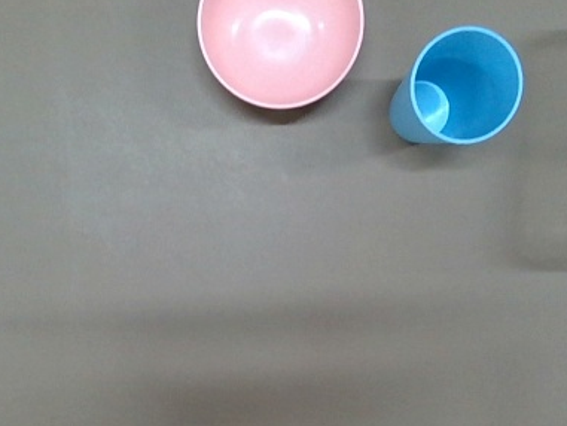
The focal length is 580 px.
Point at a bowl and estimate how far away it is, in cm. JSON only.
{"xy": [282, 20], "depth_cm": 50.2}
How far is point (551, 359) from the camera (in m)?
0.556
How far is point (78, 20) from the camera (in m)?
0.516
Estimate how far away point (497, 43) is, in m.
0.418
